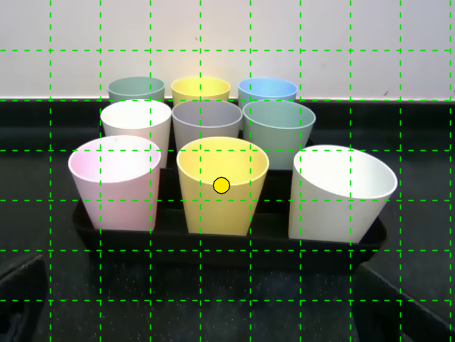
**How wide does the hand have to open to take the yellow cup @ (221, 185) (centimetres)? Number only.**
6.6

